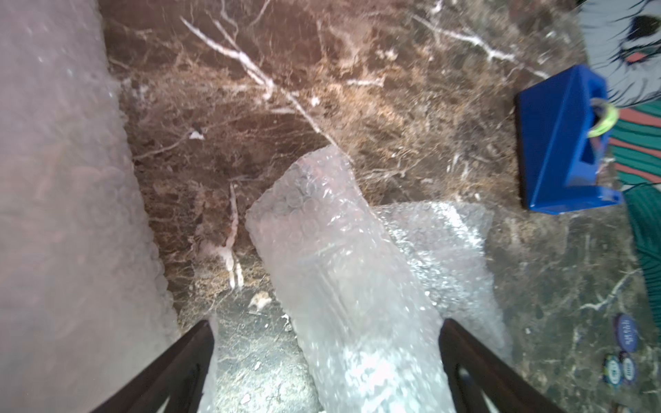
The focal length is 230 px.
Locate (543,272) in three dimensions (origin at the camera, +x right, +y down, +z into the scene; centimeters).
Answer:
(27.4, 8.5, 28.9)

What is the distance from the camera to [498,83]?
30.9 cm

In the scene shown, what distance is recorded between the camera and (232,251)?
0.167 meters

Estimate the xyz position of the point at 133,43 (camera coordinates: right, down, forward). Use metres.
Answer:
(-0.134, -0.103, 0.162)

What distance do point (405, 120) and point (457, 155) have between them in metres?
0.075

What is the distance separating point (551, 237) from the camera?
0.304 metres

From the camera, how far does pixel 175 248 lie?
15.5 centimetres

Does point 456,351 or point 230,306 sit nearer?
point 456,351

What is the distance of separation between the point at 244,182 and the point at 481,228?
0.839 ft

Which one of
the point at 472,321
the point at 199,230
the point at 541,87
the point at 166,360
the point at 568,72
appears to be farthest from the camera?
the point at 541,87

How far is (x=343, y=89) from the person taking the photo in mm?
219

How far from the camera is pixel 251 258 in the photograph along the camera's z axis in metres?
0.171

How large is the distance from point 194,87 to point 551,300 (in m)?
0.441

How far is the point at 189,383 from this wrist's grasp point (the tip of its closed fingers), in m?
0.051

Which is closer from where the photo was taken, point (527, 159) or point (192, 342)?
point (192, 342)

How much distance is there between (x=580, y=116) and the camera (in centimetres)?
25.2

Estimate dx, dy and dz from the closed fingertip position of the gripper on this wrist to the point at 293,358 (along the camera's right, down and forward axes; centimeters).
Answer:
(-2.4, 5.9, 7.7)

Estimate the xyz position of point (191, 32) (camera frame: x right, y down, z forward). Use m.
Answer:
(-0.102, -0.120, 0.177)

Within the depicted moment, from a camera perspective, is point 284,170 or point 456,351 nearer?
point 456,351

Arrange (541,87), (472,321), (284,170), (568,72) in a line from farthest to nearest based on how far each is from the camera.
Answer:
(541,87) → (568,72) → (472,321) → (284,170)

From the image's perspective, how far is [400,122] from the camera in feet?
0.784

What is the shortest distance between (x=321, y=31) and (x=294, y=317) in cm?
23.4

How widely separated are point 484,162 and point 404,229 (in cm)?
14.4

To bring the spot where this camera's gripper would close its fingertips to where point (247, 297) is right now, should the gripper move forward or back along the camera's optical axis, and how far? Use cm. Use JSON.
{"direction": "forward", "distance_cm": 7.2}

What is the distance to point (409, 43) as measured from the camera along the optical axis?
25.9cm

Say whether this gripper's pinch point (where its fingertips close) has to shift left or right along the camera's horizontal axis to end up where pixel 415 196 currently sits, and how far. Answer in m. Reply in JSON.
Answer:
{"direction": "right", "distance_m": 0.091}

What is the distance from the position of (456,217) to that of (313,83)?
195 mm
